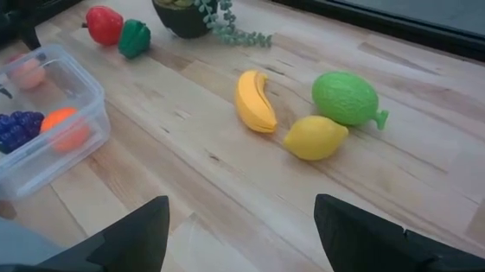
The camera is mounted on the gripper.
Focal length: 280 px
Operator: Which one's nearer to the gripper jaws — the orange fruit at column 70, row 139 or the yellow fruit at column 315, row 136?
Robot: The yellow fruit — that one's closer.
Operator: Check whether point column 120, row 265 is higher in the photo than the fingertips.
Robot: No.
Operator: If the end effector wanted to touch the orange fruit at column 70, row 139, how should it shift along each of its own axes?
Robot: You'd move 165 mm left, 30 mm down and 186 mm forward.
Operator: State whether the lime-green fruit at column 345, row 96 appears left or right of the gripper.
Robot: Confirmed: right.
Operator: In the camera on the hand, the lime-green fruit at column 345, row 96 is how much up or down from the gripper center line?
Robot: Go 15 mm up.
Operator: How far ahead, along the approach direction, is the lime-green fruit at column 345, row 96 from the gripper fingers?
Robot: Approximately 187 mm.
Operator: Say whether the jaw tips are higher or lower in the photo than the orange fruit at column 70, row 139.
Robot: The jaw tips are lower in the photo.
